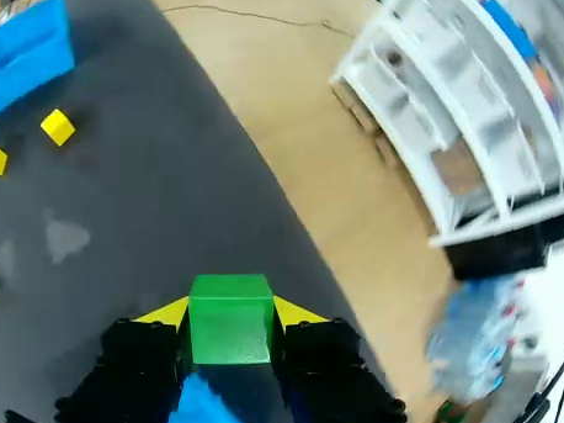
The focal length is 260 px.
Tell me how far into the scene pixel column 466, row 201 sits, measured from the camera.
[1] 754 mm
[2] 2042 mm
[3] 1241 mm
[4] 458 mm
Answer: 3
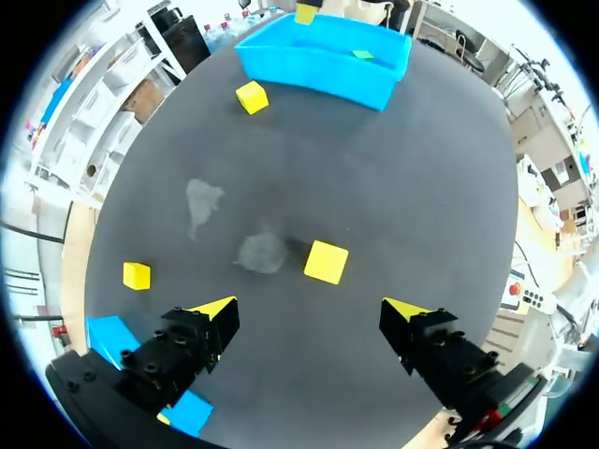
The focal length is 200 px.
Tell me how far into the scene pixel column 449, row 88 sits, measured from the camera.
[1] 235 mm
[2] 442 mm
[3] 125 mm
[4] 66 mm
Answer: 1
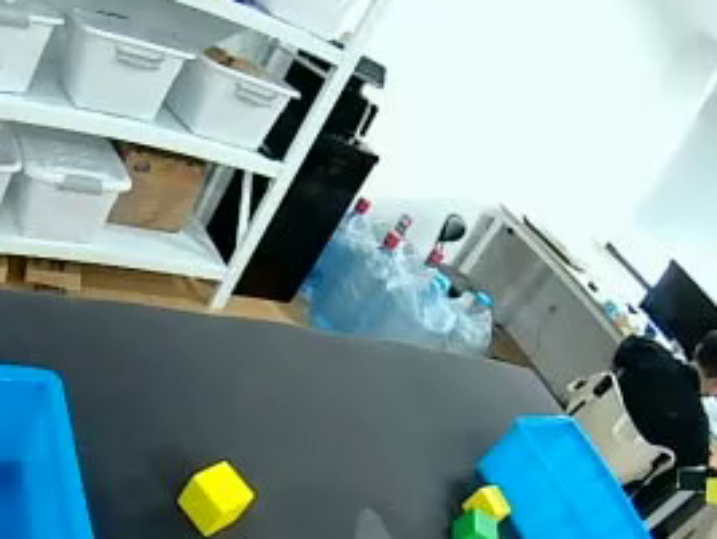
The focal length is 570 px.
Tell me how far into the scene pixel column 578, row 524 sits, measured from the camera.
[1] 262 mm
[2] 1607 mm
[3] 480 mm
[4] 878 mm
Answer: 3
